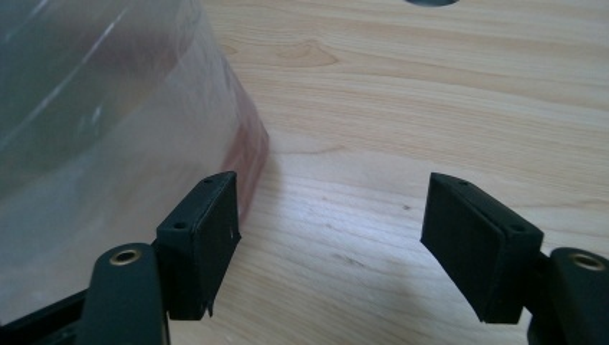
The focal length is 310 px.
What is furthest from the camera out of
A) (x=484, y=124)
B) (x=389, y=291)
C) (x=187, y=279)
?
(x=484, y=124)

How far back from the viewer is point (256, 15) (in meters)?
0.221

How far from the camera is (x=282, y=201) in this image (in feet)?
0.482

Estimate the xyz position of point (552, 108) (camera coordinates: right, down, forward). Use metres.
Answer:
(0.126, -0.032, 0.157)

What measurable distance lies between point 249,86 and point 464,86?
0.122m

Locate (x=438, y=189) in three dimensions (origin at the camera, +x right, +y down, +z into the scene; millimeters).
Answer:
(39, 5, 89)

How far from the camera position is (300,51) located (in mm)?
198

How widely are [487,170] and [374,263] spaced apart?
70 millimetres

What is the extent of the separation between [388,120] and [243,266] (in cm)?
10.2

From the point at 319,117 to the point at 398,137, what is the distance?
4.3 centimetres

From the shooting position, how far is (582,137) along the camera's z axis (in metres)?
0.148

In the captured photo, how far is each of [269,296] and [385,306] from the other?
46mm

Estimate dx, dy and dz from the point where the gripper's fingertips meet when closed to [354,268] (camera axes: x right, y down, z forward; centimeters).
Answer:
(1.2, 3.3, 1.6)

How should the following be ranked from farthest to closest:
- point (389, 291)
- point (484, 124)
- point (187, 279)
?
point (484, 124)
point (389, 291)
point (187, 279)

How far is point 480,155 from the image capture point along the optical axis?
148mm

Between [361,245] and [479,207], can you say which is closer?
[479,207]

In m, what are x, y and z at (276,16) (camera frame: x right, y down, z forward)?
(-0.019, -0.109, 0.217)

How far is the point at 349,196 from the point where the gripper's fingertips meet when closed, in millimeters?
35

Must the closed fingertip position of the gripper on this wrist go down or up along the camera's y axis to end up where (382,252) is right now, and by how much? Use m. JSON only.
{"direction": "down", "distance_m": 0.027}

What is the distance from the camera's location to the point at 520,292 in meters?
0.067

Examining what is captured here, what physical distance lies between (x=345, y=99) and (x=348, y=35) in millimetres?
55

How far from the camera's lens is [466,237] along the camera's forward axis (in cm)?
7.7

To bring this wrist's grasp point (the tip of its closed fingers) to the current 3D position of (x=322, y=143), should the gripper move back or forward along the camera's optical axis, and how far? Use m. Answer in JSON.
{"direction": "forward", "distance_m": 0.049}

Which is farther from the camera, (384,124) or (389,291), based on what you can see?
(384,124)

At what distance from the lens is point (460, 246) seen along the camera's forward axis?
0.259 ft

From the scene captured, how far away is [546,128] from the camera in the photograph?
0.152 meters

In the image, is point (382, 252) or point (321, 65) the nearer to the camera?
point (382, 252)
